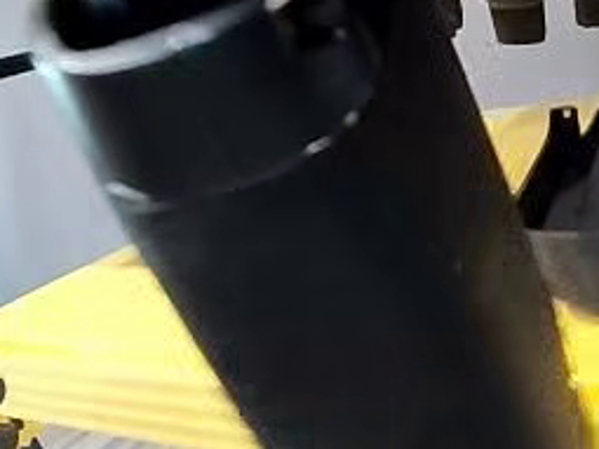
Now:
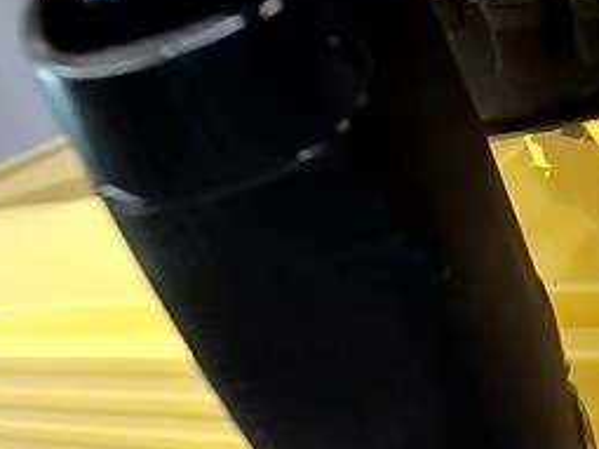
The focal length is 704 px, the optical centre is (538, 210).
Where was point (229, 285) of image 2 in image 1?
on the gripper
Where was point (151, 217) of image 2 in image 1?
on the gripper
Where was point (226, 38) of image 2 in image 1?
on the gripper
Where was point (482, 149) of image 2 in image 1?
on the gripper
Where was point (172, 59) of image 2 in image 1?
on the gripper
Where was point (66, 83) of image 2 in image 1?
on the gripper
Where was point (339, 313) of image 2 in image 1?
on the gripper
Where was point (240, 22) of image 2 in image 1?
on the gripper
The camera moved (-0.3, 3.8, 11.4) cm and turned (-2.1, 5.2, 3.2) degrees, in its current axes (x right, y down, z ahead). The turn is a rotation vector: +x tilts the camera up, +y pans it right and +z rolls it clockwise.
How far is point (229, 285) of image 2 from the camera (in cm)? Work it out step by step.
In image 1: it moves with the camera, so can't triangulate
Depth by eye ≈ 6.0 cm
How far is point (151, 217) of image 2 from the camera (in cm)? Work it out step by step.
In image 1: it moves with the camera, so can't triangulate
Depth by eye ≈ 5.7 cm
